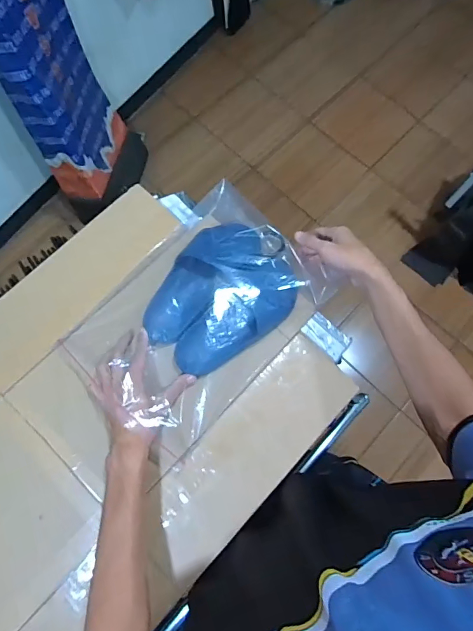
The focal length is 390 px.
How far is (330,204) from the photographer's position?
5.881 ft

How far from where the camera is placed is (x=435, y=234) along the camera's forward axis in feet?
5.332

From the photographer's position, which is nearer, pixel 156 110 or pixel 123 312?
pixel 123 312

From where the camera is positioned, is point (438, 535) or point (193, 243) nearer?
point (438, 535)

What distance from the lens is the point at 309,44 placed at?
2.148 m

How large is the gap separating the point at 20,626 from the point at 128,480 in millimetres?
254

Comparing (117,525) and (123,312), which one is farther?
(123,312)

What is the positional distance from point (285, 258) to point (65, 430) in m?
0.438

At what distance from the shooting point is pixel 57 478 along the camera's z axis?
561 mm

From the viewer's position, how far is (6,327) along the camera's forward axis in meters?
0.596

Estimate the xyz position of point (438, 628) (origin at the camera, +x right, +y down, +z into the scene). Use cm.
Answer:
(11.1, 17.2, 21.5)

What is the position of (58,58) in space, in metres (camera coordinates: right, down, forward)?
(-0.602, -0.868, 1.320)

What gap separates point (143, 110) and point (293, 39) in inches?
34.80

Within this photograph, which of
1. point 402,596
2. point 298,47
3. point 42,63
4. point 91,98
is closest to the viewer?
point 402,596

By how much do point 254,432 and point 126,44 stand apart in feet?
5.941

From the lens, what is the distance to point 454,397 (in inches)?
18.73

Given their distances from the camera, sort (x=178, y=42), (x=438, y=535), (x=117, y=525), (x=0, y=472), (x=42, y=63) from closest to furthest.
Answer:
(x=438, y=535) < (x=117, y=525) < (x=0, y=472) < (x=42, y=63) < (x=178, y=42)

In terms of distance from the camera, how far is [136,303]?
2.061 feet

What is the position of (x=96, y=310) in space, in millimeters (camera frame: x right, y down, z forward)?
(-223, -8, 625)

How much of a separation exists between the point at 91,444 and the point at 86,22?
1.640m

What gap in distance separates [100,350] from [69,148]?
1.095 metres

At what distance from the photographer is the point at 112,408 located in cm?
54.2

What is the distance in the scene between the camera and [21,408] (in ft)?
1.916
